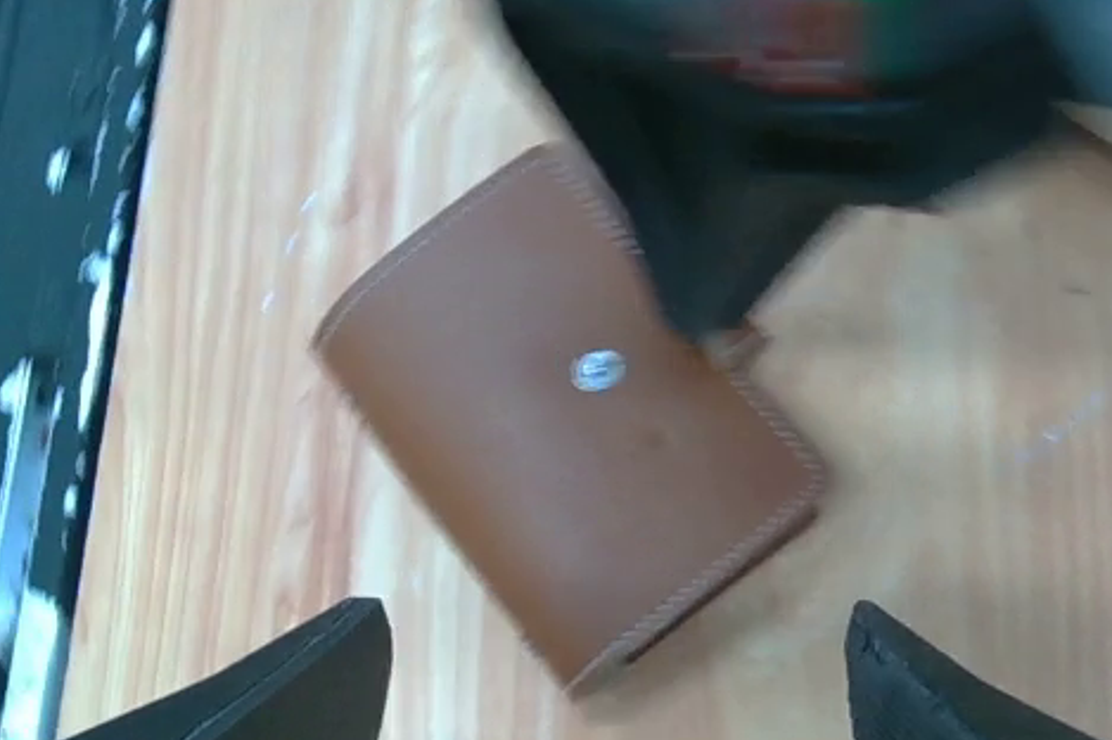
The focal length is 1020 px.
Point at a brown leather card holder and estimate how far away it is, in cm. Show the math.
Location: (608, 470)
Edges: (432, 218), (718, 591)
Apparent size = √((718 − 432)² + (591 − 218)²) = 470 px
Real size ≈ 10.8 cm
Depth = focal length × real size ÷ apparent size = 1020 × 10.8 ÷ 470 = 23.4 cm
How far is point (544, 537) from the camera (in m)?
0.222
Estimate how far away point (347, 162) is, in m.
0.268
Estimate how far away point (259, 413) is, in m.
0.255
